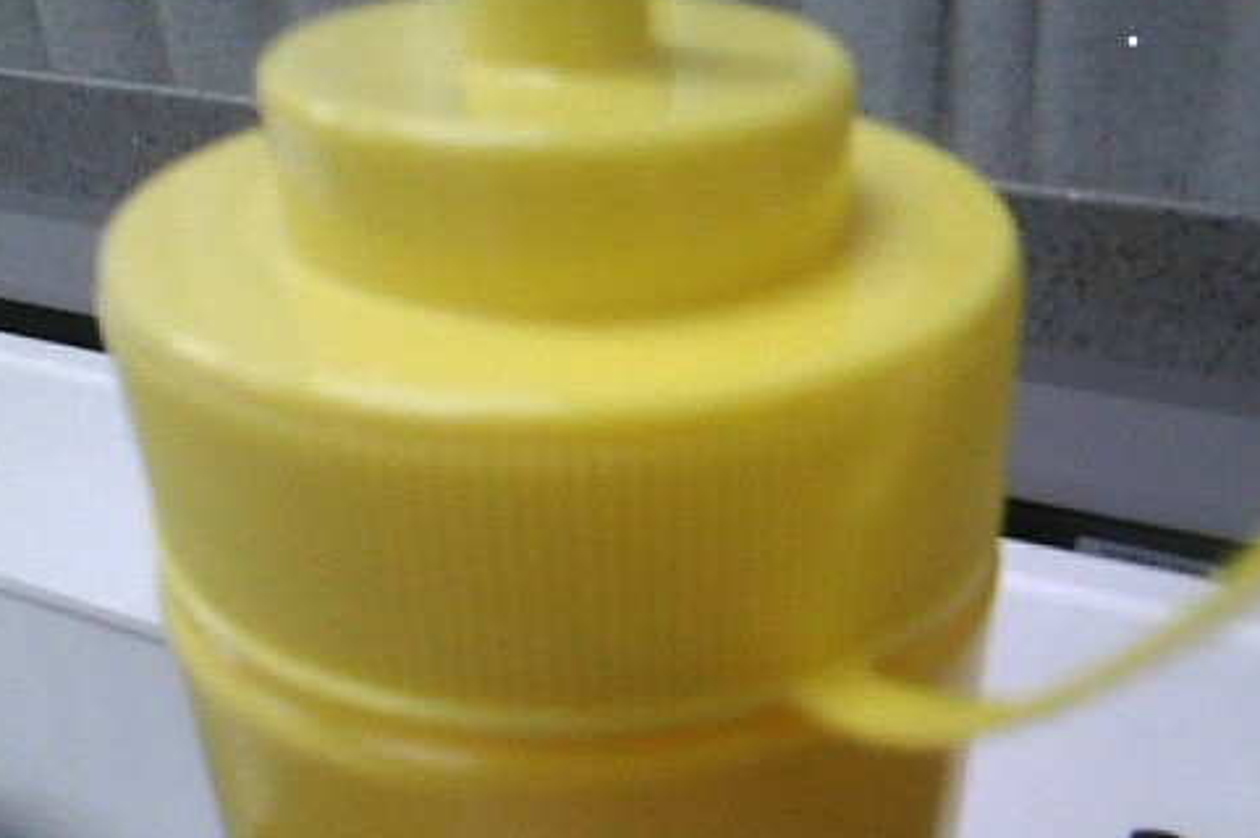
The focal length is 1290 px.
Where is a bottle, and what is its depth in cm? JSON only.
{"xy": [572, 365], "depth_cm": 6.4}
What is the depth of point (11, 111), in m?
0.421
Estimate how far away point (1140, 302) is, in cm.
30.6
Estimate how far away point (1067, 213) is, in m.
0.304
